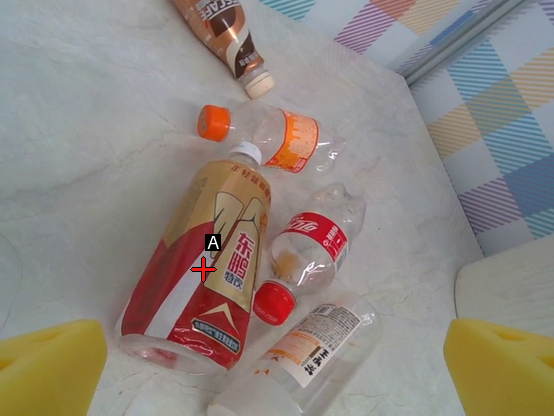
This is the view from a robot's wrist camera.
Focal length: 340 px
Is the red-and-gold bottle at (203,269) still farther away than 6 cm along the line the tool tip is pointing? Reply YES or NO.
YES

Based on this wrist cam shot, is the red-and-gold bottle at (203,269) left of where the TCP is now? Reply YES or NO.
YES

